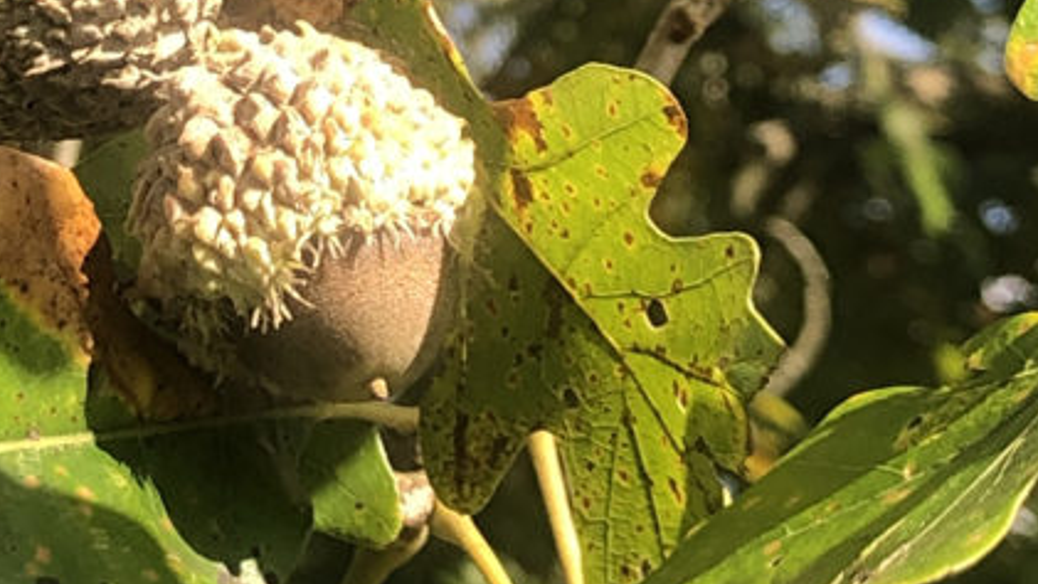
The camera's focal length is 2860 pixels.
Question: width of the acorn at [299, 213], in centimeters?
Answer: about 3 cm

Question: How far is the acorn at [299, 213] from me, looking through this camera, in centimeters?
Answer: about 21 cm

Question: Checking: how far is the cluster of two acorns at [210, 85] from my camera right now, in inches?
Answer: about 9 in

